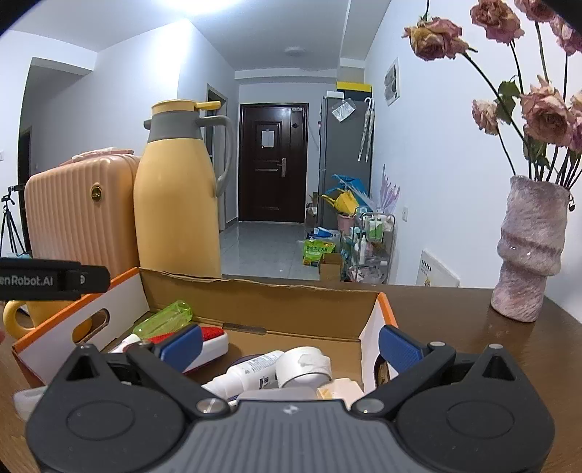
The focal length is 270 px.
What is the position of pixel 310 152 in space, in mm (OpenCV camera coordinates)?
(294, -1788, 4130)

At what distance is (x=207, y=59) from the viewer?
258.7 cm

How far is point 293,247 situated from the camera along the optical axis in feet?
11.27

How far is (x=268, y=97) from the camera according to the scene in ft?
12.95

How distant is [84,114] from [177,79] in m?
1.37

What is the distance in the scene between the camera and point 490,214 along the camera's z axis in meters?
0.73

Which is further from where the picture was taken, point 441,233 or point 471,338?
point 441,233

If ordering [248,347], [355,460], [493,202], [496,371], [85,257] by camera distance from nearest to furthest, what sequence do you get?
[355,460], [496,371], [248,347], [85,257], [493,202]

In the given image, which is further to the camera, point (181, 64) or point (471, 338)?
point (181, 64)

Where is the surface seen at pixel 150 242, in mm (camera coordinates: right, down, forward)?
(-211, -31, 365)

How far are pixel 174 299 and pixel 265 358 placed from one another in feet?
0.59

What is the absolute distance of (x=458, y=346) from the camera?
0.30 meters

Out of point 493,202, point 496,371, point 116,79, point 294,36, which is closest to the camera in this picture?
point 496,371

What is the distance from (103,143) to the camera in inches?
89.90

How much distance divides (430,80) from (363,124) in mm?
1562

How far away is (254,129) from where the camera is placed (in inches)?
163.38

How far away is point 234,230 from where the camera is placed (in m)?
4.16

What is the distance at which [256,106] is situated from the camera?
401.2cm

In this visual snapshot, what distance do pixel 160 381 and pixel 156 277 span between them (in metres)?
0.31

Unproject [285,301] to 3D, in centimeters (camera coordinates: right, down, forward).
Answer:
(-0.7, 4.5, 31.6)

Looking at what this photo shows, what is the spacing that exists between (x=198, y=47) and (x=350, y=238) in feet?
9.18

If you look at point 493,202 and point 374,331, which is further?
point 493,202

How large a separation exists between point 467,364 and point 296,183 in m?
4.46
